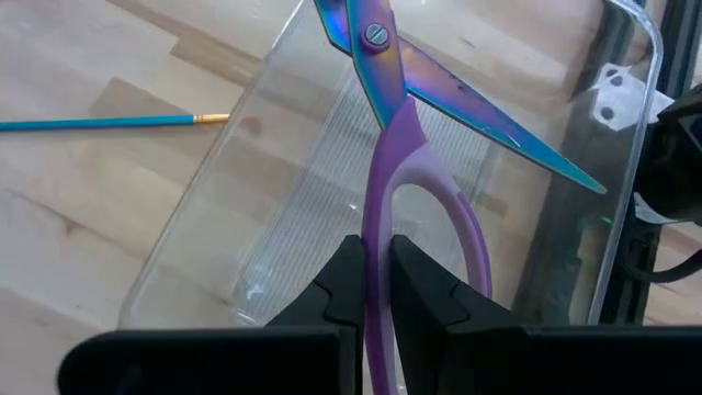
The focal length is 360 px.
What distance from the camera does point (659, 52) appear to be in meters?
0.282

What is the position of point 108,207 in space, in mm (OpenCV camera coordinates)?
(-143, 7, 210)

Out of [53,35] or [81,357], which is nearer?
[81,357]

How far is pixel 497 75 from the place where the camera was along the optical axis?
274 mm

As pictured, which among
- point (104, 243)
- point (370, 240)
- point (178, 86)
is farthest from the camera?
point (178, 86)

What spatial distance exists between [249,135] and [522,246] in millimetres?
202

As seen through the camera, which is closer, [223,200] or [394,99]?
[394,99]

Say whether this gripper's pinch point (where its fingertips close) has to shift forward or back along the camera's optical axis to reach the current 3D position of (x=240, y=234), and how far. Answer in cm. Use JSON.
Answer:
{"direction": "forward", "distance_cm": 11.1}

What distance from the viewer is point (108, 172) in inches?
8.41

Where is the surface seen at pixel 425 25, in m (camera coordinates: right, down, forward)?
(0.058, -0.130, 0.272)

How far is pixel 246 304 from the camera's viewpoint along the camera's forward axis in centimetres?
21.3

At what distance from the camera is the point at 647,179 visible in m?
0.198

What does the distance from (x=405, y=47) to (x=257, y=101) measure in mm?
143

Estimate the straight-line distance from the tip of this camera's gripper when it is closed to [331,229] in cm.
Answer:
12.2

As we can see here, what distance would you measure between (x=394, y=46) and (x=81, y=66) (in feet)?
0.702

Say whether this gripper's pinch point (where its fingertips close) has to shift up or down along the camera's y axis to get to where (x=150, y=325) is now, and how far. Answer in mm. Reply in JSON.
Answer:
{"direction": "down", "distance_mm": 55}

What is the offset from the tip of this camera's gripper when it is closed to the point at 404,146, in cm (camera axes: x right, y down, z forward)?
(0.6, -3.4, 0.1)

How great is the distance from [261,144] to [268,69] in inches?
2.11

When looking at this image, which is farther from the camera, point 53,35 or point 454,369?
point 53,35

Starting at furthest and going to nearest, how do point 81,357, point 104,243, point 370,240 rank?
point 104,243 → point 370,240 → point 81,357

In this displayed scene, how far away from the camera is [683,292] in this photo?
26.6 cm

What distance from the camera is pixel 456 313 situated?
6.2cm

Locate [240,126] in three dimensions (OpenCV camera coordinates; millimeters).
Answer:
(-71, -45, 232)

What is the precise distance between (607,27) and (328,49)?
9.11 inches

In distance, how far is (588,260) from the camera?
22.9 centimetres

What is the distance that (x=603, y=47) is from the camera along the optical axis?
0.274 metres

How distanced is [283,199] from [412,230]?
0.285 ft
